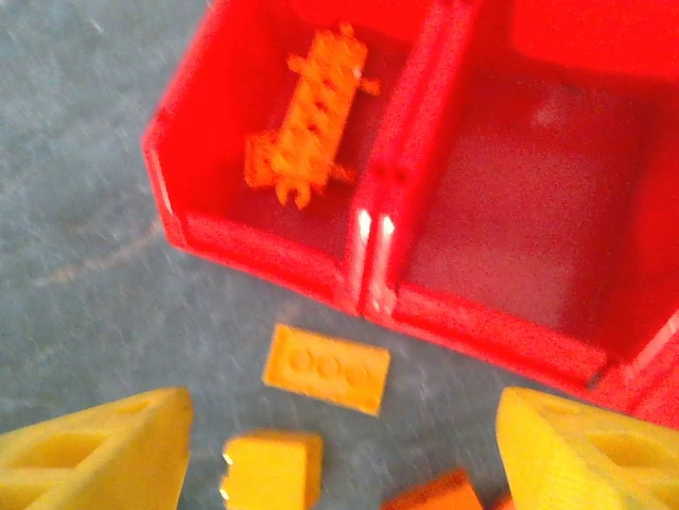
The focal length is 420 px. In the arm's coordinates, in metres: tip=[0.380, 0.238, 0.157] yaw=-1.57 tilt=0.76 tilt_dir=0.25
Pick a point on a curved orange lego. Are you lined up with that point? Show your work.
Curved orange lego: pixel (291, 159)
Going straight down, the gripper lands at: (404, 385)
Offset right in the image ≈ -0.053 m
Offset up in the image ≈ 0.120 m
Image right, in the arm's axes = (cos(yaw), sin(yaw)) = (cos(-1.57), sin(-1.57)) = (0.001, -1.000)
Image up, in the arm's axes = (-sin(yaw), cos(yaw)) = (1.000, 0.001)
Move = offset right × image right + offset up × image up = -0.053 × (0.001, -1.000) + 0.120 × (1.000, 0.001) = (0.120, 0.053) m
Goal = tip + move = (0.380, 0.238) + (0.120, 0.053) = (0.500, 0.291) m
Distance to move = √(0.120² + 0.053²) = 0.131 m
Lined up (within 0.02 m)? 0.131 ≥ 0.02, so no
